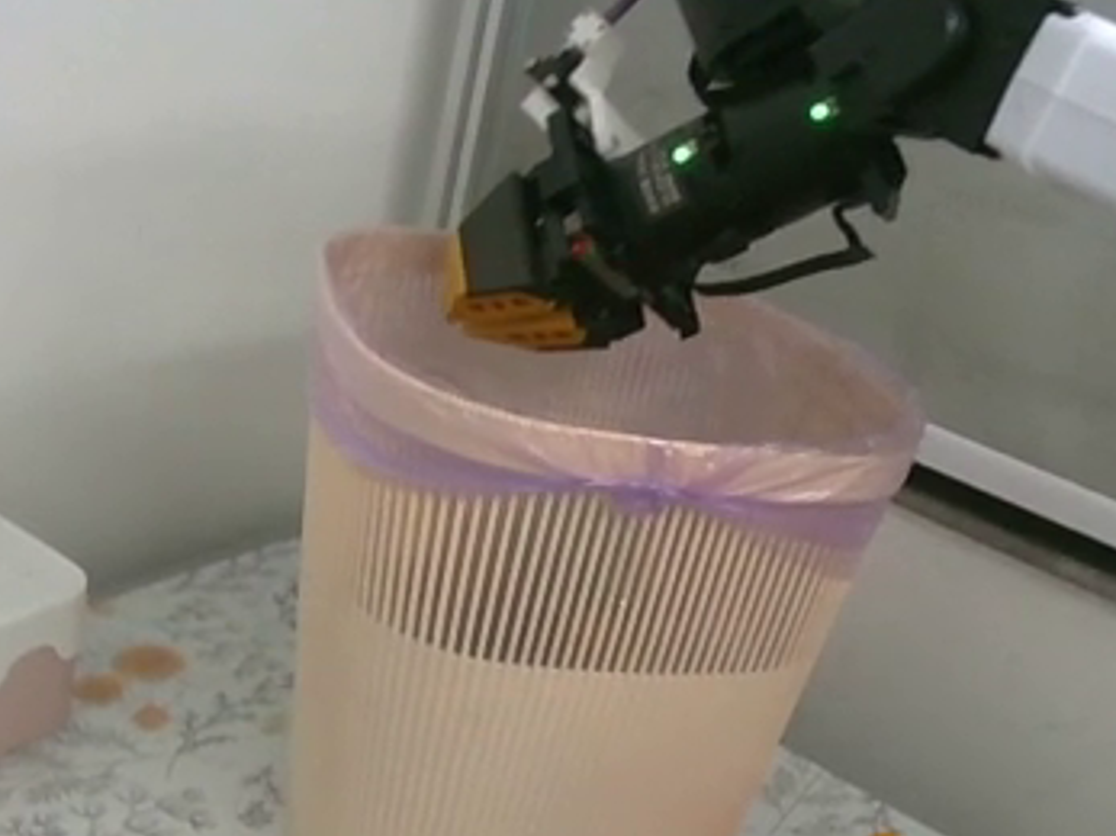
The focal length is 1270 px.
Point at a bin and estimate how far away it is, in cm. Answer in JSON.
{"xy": [580, 567], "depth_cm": 46.7}
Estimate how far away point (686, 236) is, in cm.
51.7
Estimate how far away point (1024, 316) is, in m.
0.818
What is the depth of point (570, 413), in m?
0.683
